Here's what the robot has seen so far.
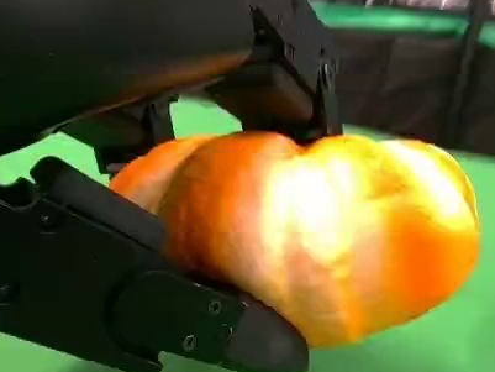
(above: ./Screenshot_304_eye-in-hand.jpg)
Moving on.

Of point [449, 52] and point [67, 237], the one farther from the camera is point [449, 52].
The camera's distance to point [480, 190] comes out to 15.2 inches.
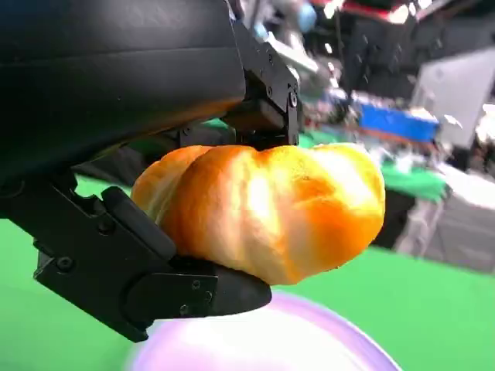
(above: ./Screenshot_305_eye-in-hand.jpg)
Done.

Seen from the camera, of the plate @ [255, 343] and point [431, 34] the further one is point [431, 34].
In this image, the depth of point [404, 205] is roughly 36.3 inches.
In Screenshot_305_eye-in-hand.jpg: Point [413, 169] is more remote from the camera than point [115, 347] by 29.6 inches.
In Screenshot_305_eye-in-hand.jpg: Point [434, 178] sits 35.5 inches from the camera.
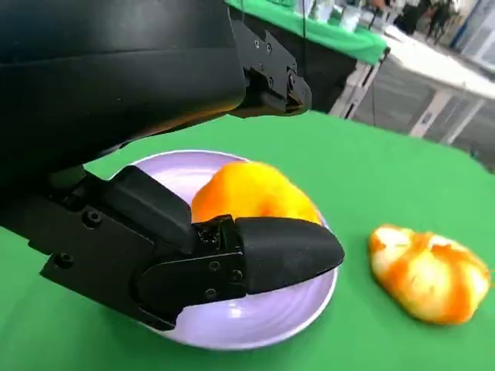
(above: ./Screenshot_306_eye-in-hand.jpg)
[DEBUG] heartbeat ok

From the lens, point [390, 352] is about 8.9 inches away.
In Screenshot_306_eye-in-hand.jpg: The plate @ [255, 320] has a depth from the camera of 8.0 inches.
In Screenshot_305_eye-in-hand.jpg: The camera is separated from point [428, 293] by 15.8 inches.
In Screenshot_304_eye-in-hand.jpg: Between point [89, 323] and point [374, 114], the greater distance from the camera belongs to point [374, 114].
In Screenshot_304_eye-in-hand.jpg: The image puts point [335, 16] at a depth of 36.4 inches.
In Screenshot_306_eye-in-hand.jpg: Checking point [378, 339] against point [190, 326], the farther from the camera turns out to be point [378, 339].
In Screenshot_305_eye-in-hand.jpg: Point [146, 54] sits 2.5 inches from the camera.
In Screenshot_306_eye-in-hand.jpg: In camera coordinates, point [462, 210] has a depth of 16.7 inches.
